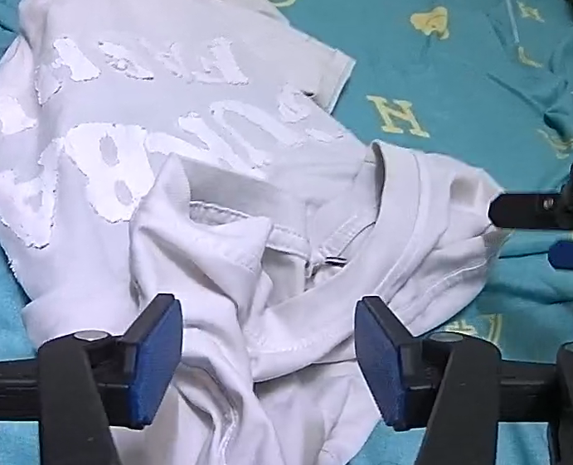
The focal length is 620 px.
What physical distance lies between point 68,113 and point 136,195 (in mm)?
55

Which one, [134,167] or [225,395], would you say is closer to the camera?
[225,395]

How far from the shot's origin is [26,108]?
0.301 metres

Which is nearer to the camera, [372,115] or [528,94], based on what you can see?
[372,115]

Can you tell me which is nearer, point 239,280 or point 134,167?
point 239,280

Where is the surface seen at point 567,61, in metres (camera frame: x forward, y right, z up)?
(0.753, 0.382, 0.222)

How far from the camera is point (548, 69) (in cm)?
71.6

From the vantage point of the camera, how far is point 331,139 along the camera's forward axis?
39.6cm

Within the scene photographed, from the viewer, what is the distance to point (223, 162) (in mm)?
326

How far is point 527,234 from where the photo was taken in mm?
405

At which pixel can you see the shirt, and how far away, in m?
[173, 115], 0.327 m

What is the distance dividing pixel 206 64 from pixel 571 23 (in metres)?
0.740

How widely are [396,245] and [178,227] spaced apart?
0.121 m

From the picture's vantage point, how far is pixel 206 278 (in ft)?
0.762

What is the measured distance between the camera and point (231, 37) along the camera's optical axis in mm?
428

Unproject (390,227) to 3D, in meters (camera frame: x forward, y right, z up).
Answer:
(0.308, 0.052, 0.002)

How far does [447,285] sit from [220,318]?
0.497 feet

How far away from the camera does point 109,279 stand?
0.801ft
